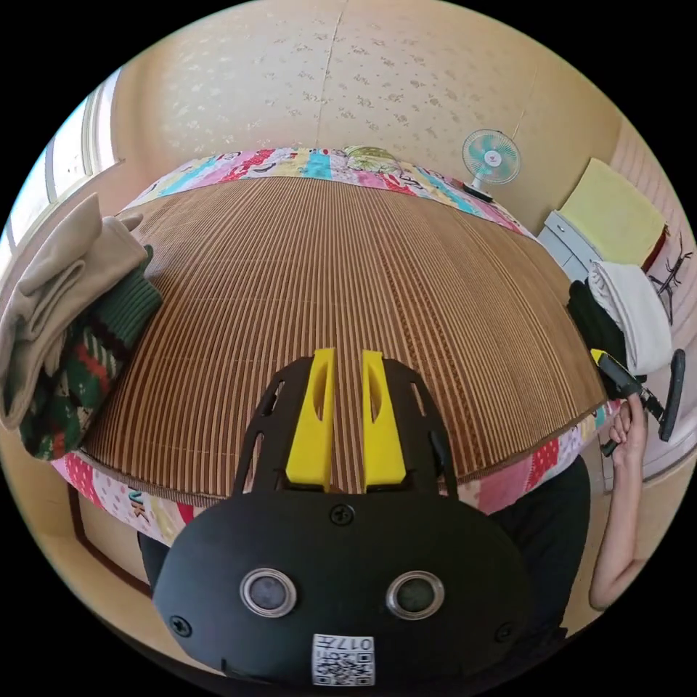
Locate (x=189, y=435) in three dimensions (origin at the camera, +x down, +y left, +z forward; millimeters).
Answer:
(86, 175, 170)

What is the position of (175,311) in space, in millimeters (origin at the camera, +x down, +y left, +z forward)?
(-68, 271, 240)

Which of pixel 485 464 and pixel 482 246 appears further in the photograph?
pixel 482 246

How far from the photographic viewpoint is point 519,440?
0.763ft

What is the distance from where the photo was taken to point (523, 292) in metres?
0.46

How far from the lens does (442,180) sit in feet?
3.48

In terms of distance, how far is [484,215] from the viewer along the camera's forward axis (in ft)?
2.61

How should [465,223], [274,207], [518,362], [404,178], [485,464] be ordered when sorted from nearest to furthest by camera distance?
[485,464] → [518,362] → [274,207] → [465,223] → [404,178]

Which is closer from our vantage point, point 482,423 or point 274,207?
point 482,423

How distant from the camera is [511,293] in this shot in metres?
0.43

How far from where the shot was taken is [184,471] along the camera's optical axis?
0.492 ft

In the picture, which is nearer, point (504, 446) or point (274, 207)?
point (504, 446)

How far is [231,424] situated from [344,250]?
0.36 m

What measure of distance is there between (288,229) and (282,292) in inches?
8.31

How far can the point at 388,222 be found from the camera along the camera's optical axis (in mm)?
487

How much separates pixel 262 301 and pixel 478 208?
1269 mm

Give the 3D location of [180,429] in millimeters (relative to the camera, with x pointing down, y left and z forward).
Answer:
(81, 190, 170)

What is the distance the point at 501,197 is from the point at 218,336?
2.33 metres

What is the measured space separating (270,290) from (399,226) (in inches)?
16.23

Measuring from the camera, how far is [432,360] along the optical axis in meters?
0.28

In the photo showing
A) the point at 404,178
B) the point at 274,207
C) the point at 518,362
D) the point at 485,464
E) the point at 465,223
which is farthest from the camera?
the point at 404,178

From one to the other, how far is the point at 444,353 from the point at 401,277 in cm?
16.8

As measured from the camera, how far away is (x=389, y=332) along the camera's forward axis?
0.950ft
